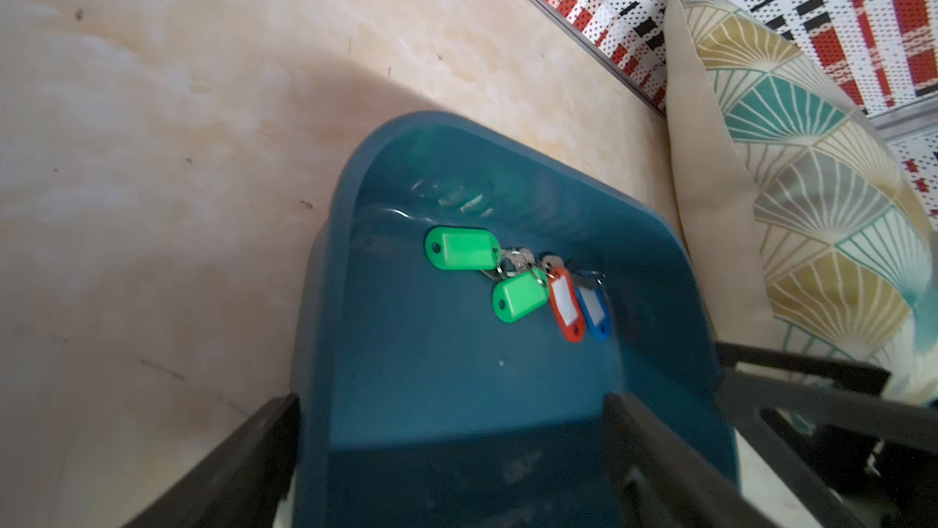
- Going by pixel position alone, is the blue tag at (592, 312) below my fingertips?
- no
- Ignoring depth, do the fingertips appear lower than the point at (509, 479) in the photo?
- no
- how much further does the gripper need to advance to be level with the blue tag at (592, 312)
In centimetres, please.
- 13.7 centimetres
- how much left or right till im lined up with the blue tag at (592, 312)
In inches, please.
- 4.1 inches to the right
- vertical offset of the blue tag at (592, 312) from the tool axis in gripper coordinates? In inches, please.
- 3.5 inches down
